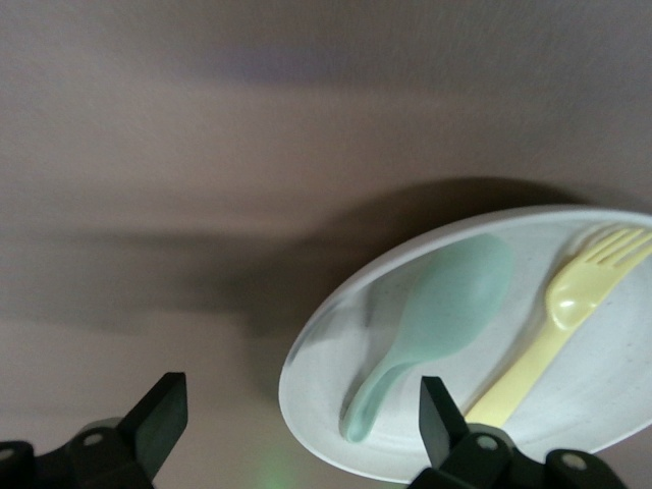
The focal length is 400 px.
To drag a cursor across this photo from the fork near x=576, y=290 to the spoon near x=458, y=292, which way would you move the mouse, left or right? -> Left
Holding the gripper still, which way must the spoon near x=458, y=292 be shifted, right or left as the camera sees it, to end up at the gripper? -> Left
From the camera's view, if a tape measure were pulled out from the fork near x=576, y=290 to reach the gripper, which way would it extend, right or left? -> Left
